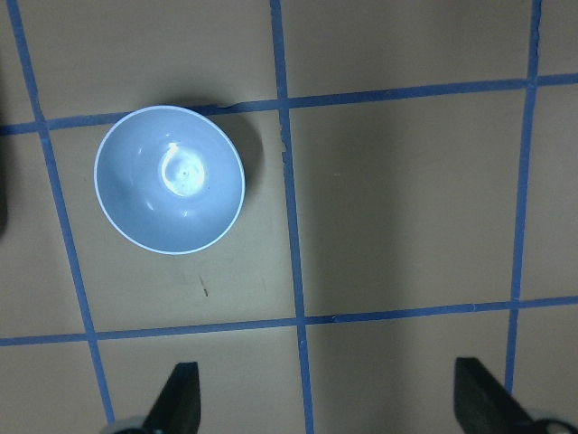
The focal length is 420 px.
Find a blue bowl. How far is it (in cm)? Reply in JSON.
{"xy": [169, 176], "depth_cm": 42.7}
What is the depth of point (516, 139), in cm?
41.8
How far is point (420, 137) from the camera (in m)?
0.418
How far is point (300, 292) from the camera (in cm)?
46.6
